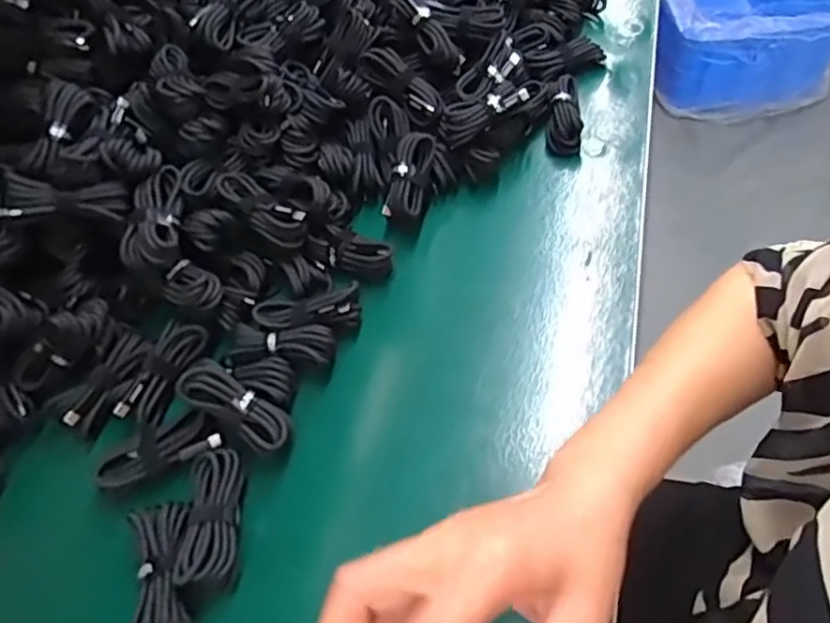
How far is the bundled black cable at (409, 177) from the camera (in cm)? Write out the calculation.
Endpoints: (422, 132), (401, 223)
Physical span ≈ 7.6 cm
Span in the image = √((422 − 401)² + (223 − 132)²) = 93 px
Focal length ≈ 630 px
Depth = focal length × physical span ÷ span in the image = 630 × 7.6 ÷ 93 = 51.5 cm
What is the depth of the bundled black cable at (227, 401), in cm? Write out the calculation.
Endpoints: (184, 371), (288, 445)
Physical span ≈ 8.2 cm
Span in the image = √((288 − 184)² + (445 − 371)²) = 128 px
Depth = focal length × physical span ÷ span in the image = 630 × 8.2 ÷ 128 = 40.4 cm
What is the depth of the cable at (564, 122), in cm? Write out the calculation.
Endpoints: (570, 75), (560, 159)
Physical span ≈ 7.5 cm
Span in the image = √((570 − 560)² + (159 − 75)²) = 85 px
Depth = focal length × physical span ÷ span in the image = 630 × 7.5 ÷ 85 = 55.6 cm
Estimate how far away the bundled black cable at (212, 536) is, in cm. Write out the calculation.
Endpoints: (220, 448), (201, 602)
Physical span ≈ 9.5 cm
Span in the image = √((220 − 201)² + (602 − 448)²) = 155 px
Depth = focal length × physical span ÷ span in the image = 630 × 9.5 ÷ 155 = 38.6 cm
